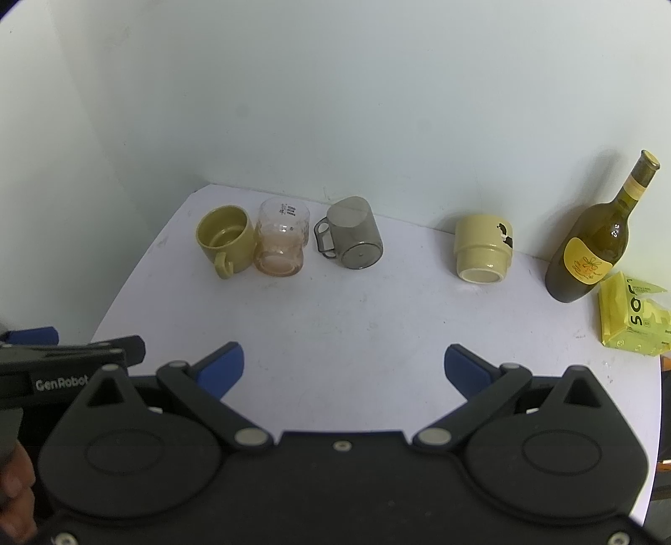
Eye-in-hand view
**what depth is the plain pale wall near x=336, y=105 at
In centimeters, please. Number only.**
37.2

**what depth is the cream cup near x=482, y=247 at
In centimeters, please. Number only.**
37.9

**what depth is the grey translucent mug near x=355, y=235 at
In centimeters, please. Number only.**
42.4

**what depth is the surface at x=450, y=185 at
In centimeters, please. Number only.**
42.1

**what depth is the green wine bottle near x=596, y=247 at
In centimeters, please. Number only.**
30.3

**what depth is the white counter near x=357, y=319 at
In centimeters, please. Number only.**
41.7

